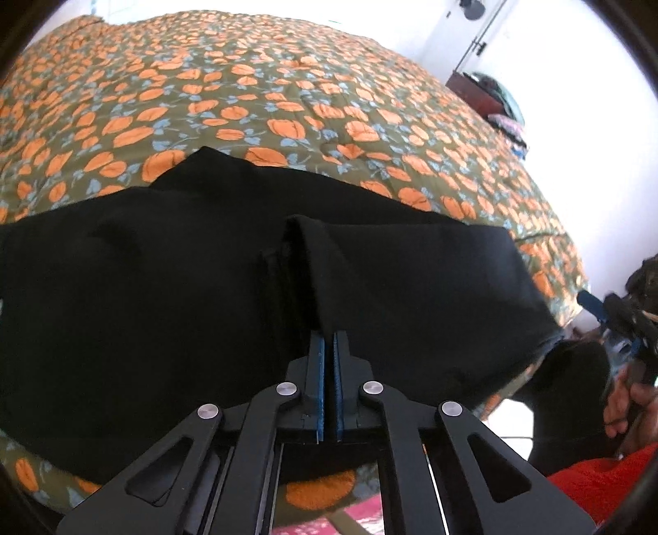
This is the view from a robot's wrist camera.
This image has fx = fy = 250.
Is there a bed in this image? Yes.
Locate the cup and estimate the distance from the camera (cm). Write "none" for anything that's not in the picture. none
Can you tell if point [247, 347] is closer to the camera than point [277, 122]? Yes.
